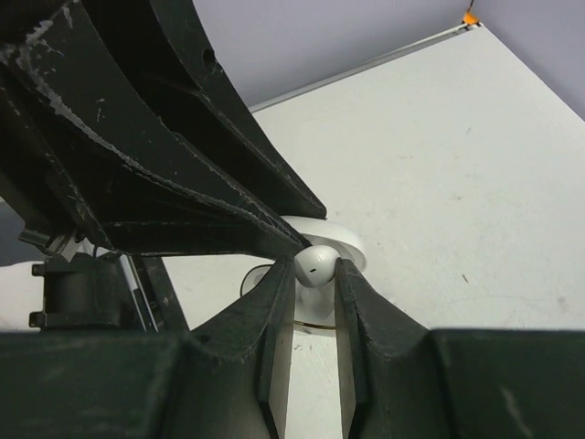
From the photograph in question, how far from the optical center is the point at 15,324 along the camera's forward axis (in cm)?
35.2

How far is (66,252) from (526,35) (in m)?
0.80

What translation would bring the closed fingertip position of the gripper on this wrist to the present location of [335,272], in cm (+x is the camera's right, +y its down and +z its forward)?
(0.6, 0.0, -1.5)

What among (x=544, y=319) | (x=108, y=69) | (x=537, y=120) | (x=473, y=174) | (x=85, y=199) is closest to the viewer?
(x=108, y=69)

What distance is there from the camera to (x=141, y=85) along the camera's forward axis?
0.433 feet

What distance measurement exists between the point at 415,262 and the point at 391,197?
0.10 m

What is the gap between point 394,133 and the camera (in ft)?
2.07

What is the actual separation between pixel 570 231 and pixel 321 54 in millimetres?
491

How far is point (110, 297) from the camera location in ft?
1.32

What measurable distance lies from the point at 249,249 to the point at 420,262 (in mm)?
416

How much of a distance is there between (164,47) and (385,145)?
536 mm

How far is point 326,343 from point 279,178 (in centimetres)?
37.3

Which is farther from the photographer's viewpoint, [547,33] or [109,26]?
[547,33]

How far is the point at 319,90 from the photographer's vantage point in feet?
2.23

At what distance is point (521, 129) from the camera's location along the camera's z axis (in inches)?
24.57

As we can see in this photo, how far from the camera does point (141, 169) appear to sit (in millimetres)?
114

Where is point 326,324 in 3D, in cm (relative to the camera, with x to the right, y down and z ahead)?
(1.4, 4.2, 15.9)

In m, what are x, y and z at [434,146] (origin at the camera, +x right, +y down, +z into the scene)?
(0.227, -0.116, 0.616)

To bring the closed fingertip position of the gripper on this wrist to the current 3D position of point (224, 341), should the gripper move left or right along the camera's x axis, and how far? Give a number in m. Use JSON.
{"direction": "left", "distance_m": 0.021}

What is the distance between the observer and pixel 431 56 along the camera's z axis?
0.71m

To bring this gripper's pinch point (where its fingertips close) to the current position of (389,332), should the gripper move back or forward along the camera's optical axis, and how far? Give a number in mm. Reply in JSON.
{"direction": "back", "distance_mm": 72}

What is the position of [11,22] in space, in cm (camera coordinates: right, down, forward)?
(-5.7, -4.0, 8.4)

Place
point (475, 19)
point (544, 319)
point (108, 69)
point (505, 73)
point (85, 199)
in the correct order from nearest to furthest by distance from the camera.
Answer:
1. point (108, 69)
2. point (85, 199)
3. point (544, 319)
4. point (505, 73)
5. point (475, 19)

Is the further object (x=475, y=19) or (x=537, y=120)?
(x=475, y=19)

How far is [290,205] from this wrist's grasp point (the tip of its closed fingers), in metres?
0.03

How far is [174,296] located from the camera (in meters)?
0.52

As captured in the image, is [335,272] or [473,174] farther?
[473,174]
